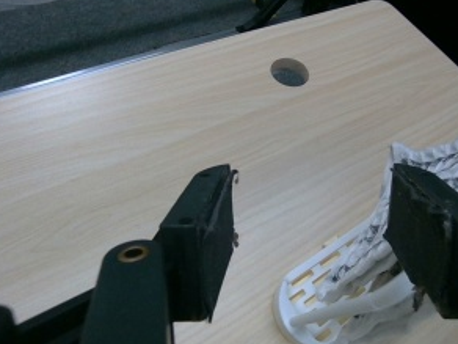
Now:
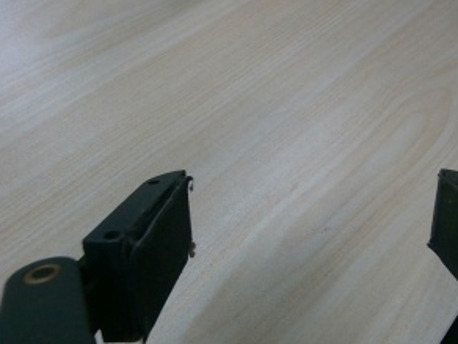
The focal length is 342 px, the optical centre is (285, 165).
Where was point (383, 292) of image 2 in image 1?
out of view
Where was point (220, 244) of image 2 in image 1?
out of view
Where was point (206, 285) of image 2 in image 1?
out of view
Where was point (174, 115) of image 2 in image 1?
out of view
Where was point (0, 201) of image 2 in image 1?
out of view
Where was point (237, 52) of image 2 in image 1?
out of view
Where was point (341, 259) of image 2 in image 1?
out of view
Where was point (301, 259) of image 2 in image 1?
out of view
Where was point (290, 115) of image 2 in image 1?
out of view
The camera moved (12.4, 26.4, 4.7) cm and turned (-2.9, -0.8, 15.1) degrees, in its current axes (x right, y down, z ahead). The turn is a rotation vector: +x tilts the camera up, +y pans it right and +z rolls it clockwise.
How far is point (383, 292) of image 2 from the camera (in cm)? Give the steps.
Match in image 1: out of view, so can't triangulate
Depth by eye: about 13.3 cm
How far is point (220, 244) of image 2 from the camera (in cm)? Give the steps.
Match in image 1: out of view, so can't triangulate
Depth by eye: about 13.6 cm
